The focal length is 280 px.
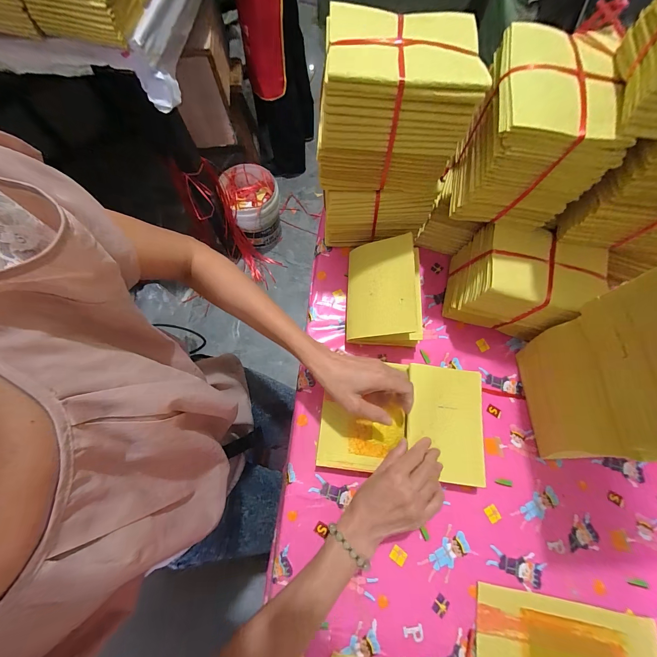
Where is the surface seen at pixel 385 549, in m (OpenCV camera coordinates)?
(0.078, 0.305, 0.390)

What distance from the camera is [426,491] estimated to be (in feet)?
1.135

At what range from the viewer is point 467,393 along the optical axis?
41.9 centimetres

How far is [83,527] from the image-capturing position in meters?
0.188

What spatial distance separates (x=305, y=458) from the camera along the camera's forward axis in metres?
0.422

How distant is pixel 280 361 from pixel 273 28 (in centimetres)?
123.2

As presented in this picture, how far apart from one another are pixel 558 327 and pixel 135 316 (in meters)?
0.510

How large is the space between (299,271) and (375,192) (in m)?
0.982

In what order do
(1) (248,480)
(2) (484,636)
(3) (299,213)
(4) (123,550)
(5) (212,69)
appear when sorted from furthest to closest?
(3) (299,213) → (5) (212,69) → (1) (248,480) → (2) (484,636) → (4) (123,550)

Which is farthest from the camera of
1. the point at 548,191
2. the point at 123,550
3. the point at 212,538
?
the point at 212,538

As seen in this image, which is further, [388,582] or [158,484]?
[388,582]

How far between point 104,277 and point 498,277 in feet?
1.411

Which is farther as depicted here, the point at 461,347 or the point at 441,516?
the point at 461,347

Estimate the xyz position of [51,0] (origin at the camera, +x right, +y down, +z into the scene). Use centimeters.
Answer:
(-50.8, -60.3, 51.9)

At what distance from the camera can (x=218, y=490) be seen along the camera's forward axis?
365 millimetres

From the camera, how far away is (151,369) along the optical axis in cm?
25.8

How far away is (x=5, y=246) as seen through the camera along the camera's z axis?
0.178 m

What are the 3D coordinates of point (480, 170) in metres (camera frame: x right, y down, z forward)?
(0.177, -0.185, 0.330)

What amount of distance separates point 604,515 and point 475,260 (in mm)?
414

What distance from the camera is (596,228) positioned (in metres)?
0.357

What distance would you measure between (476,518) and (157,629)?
0.734 meters

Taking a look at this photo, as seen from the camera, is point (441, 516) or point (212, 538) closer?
point (441, 516)

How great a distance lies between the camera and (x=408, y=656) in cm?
35.2
